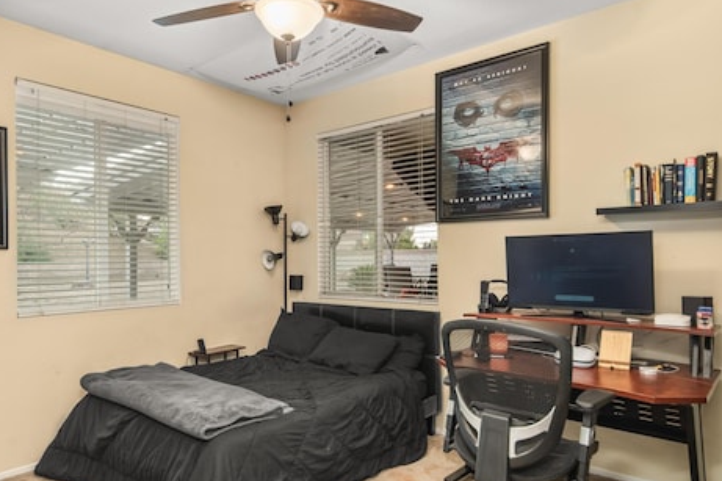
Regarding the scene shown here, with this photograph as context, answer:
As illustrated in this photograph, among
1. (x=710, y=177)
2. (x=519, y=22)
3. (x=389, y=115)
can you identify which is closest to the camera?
(x=710, y=177)

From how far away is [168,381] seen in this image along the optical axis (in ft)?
8.80

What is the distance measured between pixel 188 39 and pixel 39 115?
104cm

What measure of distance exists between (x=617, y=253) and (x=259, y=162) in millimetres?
2838

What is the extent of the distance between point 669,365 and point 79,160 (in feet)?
11.8

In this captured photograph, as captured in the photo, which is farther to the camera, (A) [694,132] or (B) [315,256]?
(B) [315,256]

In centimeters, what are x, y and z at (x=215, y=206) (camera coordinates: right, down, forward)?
(-119, -28, 388)

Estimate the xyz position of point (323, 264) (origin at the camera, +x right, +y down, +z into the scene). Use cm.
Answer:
(-35, 21, 435)

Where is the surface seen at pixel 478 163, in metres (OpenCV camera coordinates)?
(0.77, -0.51, 3.43)

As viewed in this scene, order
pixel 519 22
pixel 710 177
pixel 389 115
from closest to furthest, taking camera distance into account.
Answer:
pixel 710 177 → pixel 519 22 → pixel 389 115

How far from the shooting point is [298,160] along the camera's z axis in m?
4.49

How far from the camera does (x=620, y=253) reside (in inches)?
106

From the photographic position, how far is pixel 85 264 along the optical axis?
3062 mm

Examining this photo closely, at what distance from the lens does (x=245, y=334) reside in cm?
409

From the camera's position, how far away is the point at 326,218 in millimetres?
4336

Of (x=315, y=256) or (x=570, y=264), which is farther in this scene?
(x=315, y=256)

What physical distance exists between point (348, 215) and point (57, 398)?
8.38 ft

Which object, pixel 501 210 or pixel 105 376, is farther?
pixel 501 210

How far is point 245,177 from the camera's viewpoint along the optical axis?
164 inches

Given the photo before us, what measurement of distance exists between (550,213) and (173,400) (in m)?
2.45

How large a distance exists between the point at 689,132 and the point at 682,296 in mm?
861

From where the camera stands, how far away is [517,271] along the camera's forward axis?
302 centimetres

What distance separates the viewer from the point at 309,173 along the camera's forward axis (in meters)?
4.40
